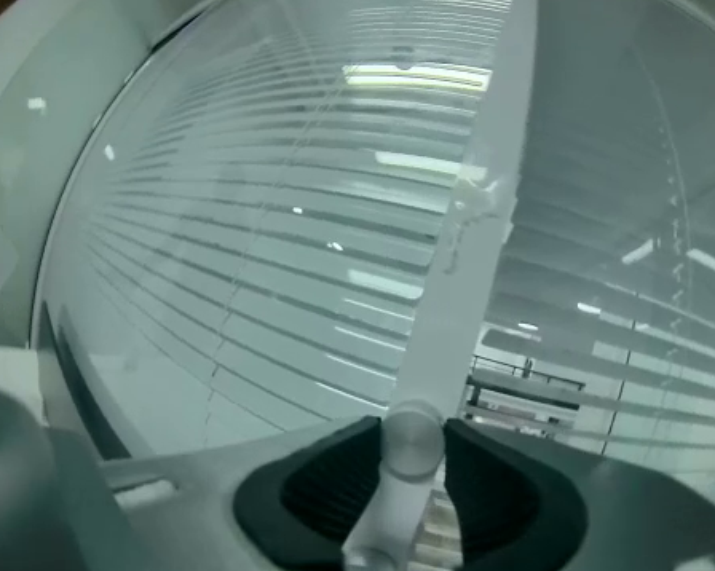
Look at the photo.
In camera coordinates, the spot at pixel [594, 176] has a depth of 4.3 inches.
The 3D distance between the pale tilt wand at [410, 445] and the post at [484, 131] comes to 6.7 inches.
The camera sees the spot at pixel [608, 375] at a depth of 3.5 inches.
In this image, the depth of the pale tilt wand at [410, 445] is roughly 3.4 inches.
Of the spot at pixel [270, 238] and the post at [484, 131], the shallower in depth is the post at [484, 131].
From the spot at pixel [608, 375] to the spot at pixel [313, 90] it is 13.7 inches.
